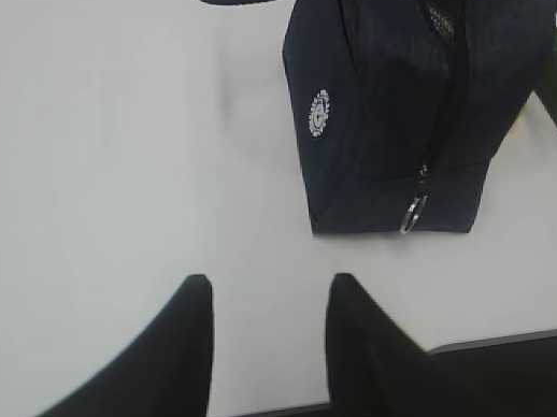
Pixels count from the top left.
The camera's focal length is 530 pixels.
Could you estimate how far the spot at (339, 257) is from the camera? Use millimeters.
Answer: 402 mm
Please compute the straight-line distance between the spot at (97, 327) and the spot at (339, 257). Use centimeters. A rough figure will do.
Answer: 18 cm
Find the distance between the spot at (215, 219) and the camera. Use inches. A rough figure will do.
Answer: 16 in
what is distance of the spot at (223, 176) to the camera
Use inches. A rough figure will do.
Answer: 17 in
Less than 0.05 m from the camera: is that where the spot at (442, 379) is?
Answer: No
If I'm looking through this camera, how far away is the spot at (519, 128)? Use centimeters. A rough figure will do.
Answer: 47 cm
